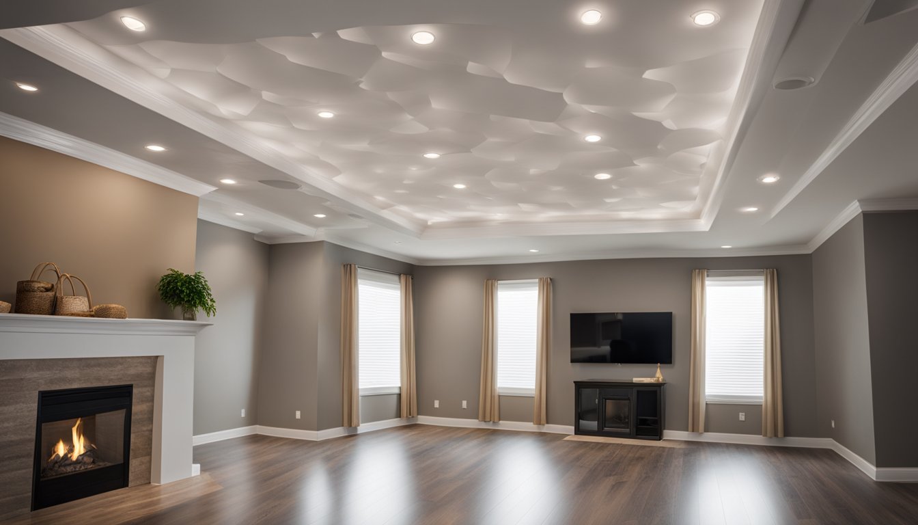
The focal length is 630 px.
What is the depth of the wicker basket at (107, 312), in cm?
478.9
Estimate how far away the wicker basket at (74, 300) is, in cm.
451.6
